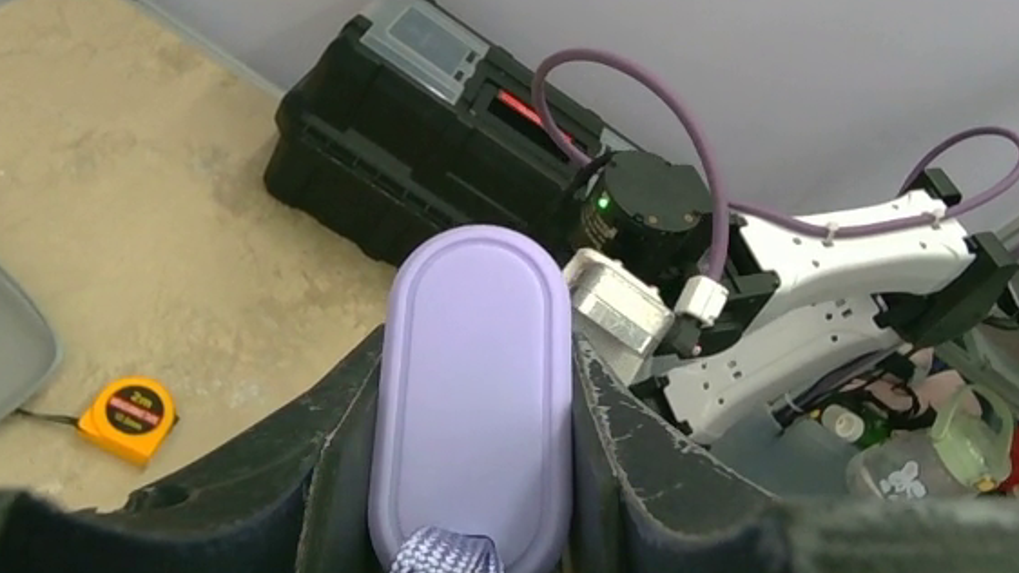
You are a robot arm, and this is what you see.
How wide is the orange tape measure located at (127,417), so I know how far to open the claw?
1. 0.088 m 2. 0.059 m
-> 2
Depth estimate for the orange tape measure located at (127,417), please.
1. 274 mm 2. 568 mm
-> 2
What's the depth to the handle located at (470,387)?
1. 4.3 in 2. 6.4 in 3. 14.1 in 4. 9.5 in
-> 1
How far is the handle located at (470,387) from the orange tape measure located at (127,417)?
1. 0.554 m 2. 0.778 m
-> 1
